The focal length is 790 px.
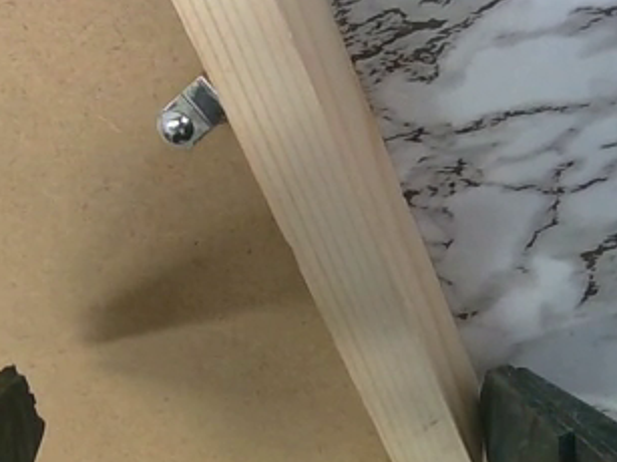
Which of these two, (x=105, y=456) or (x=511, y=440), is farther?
(x=105, y=456)

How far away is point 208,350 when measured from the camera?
0.162m

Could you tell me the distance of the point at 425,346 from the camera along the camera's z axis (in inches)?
5.23

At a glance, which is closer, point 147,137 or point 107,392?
point 147,137

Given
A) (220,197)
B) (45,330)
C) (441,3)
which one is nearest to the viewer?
(441,3)

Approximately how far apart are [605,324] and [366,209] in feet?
0.168

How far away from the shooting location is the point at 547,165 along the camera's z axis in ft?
0.427

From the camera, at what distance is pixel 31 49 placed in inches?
5.45

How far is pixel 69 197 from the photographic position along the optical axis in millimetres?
152

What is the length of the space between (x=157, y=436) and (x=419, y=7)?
0.110m

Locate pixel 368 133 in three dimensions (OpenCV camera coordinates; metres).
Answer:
(0.010, -0.016, 0.131)

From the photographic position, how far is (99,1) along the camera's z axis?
13.1cm

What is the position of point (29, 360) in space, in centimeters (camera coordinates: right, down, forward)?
(-6.3, 2.9, 17.6)

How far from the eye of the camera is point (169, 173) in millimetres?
144

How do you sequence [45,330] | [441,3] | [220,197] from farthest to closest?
[45,330]
[220,197]
[441,3]

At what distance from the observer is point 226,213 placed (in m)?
0.145

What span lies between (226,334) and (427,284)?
44mm

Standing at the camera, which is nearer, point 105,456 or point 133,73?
point 133,73

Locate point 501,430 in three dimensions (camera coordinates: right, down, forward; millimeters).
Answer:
(34, 35, 137)

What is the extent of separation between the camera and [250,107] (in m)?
0.121

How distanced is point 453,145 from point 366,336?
35 millimetres

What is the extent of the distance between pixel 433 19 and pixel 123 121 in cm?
5.6
